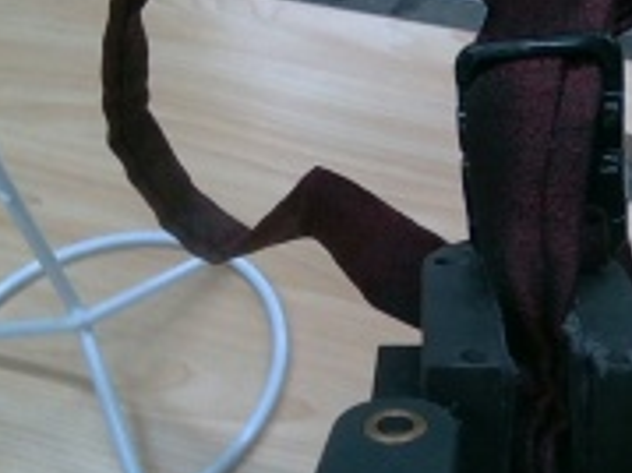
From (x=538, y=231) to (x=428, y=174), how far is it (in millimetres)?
266

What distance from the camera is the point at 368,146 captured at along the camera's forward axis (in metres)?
0.37

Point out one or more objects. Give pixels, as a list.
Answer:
- dark red bow tie [538, 111]

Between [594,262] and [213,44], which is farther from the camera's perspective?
[213,44]

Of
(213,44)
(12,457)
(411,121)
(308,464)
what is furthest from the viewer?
(213,44)

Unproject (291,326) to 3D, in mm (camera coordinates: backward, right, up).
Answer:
(-306, -8, -35)

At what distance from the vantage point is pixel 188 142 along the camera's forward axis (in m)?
0.39

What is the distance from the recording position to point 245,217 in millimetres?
347

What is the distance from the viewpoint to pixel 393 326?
29.9cm

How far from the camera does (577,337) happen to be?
8.1cm

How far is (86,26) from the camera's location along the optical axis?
1.572 ft

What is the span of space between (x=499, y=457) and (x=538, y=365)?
1.3 cm

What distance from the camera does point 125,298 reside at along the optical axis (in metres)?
0.29

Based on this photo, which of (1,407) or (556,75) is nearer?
(556,75)

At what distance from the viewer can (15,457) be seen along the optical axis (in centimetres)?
28.7

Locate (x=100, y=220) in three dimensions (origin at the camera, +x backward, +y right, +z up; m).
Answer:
(-0.363, -0.093, 0.007)

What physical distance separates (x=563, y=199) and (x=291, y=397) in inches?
8.32

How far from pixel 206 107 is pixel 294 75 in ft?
0.16
